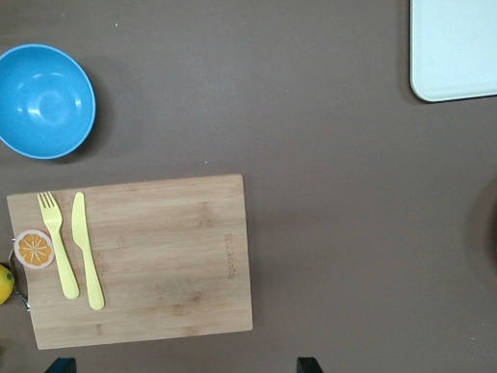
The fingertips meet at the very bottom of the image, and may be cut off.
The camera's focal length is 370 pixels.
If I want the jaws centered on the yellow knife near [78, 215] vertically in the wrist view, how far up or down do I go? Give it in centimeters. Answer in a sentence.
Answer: The gripper's vertical error to the yellow knife, expressed in its own frame, is 4.4 cm up.
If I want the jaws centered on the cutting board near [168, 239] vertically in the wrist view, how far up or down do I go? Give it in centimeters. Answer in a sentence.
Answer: The gripper's vertical error to the cutting board near [168, 239], expressed in its own frame, is 0.9 cm up.
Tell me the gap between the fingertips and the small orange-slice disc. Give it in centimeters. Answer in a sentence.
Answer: The separation between the fingertips and the small orange-slice disc measures 43.8 cm.
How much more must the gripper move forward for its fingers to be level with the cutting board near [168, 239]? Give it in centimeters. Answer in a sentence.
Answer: Ignoring sideways offset, the cutting board near [168, 239] is ahead of the fingertips along the tool axis by 37.5 cm.
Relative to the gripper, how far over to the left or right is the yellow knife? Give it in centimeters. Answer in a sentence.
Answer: Compared with the fingertips, the yellow knife sits off to the side by 17.6 cm left.
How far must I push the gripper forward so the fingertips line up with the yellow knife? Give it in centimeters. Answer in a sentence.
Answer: The forward offset of the yellow knife from the gripper's fingertips along the gripper's axis is 36.2 cm.
